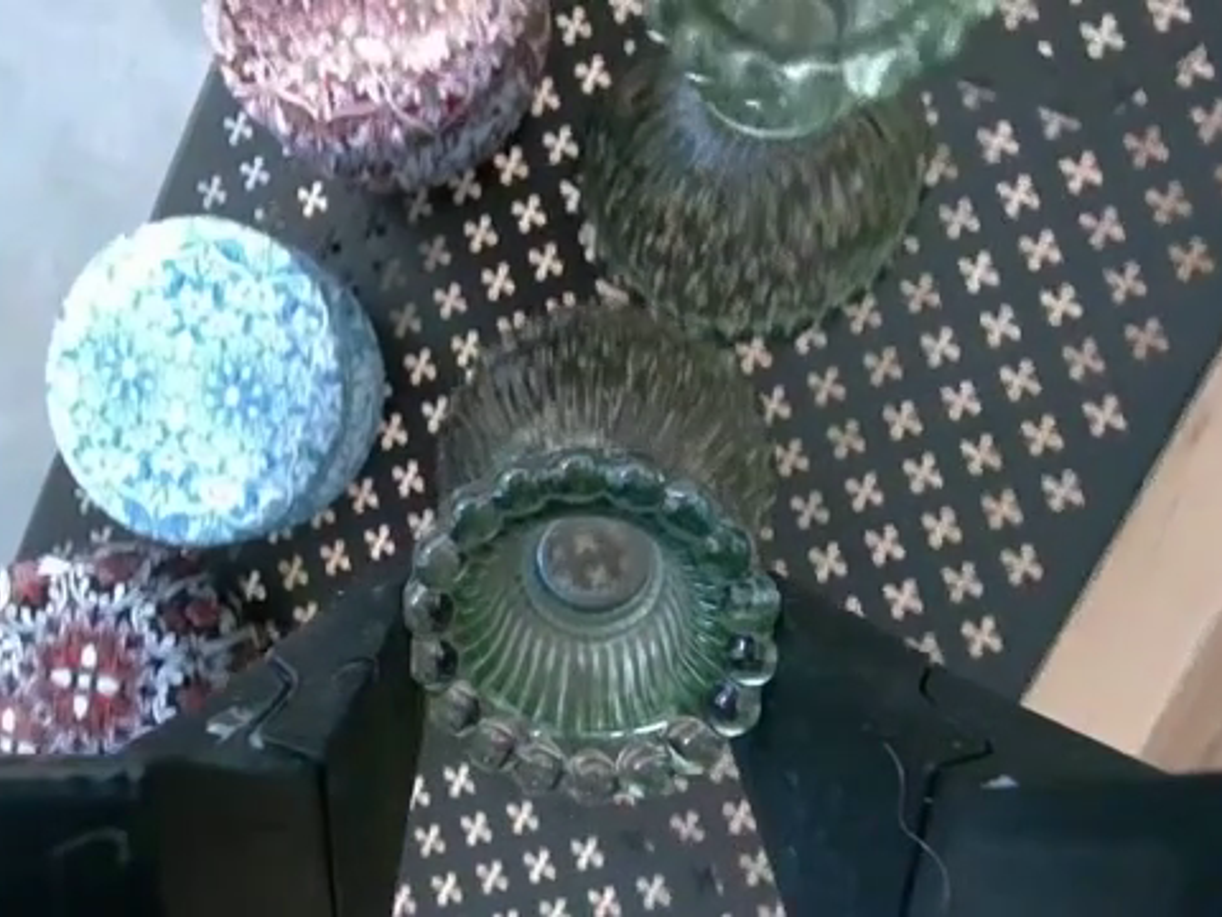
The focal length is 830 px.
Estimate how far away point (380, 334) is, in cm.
17.0
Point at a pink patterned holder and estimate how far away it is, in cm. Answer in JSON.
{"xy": [385, 85], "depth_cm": 13.3}
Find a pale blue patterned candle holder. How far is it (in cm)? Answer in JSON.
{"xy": [217, 365], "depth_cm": 14.2}
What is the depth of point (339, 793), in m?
0.07
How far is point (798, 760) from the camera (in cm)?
8.1
